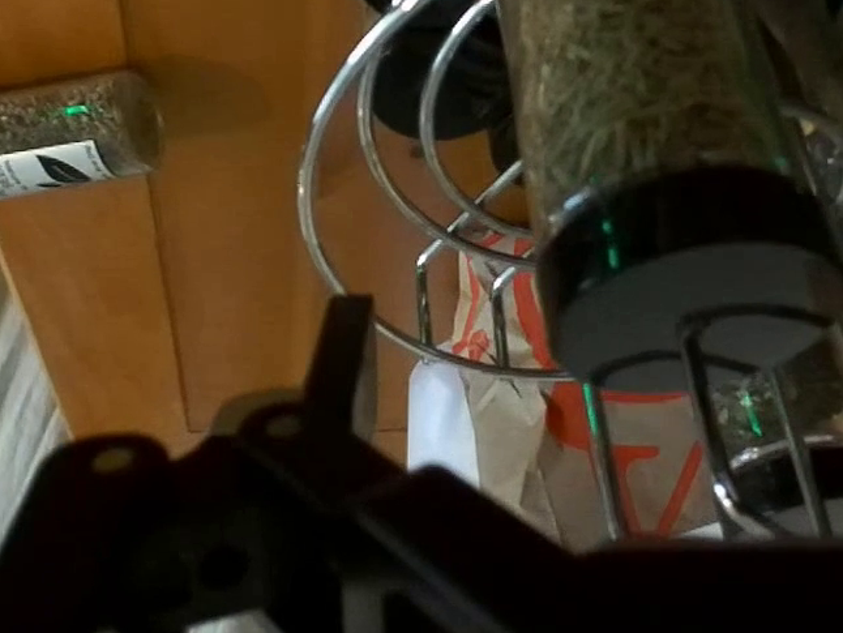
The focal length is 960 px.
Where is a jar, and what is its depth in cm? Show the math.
Pixel: (65, 133)
Edge pixels: (26, 86), (45, 190)
Span in the image = sqrt((45 - 26)^2 + (190 - 86)^2) = 106 px
Real span ≈ 4.4 cm
Depth = focal length * real span / span in the image = 960 * 4.4 / 106 = 39.8 cm
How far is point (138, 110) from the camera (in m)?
0.403
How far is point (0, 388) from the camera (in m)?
1.249
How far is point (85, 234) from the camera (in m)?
0.504
